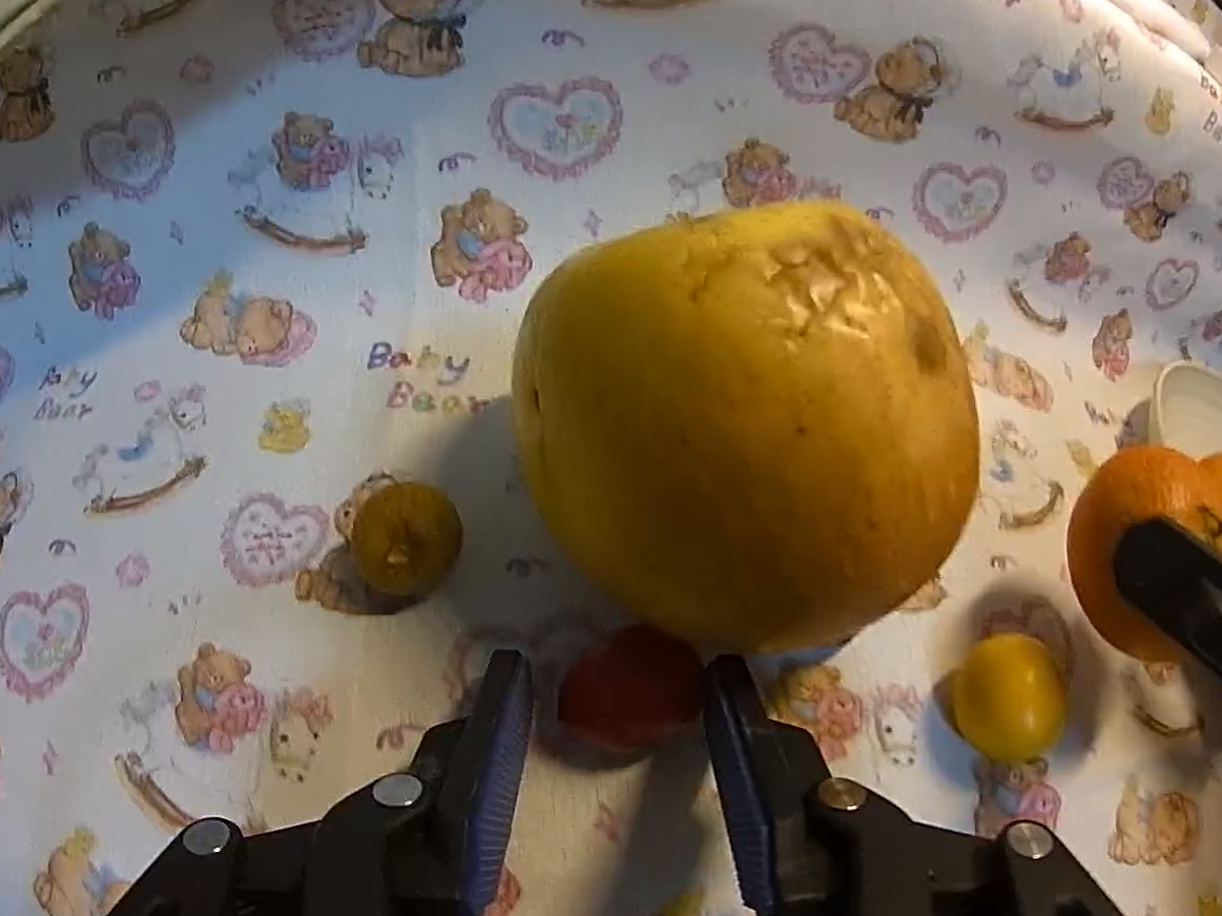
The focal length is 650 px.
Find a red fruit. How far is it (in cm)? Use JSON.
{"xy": [634, 686], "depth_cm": 11.3}
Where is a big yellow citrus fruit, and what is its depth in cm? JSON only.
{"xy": [745, 407], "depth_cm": 8.0}
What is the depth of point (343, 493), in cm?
14.8
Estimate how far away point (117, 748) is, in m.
0.105
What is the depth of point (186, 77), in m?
0.119
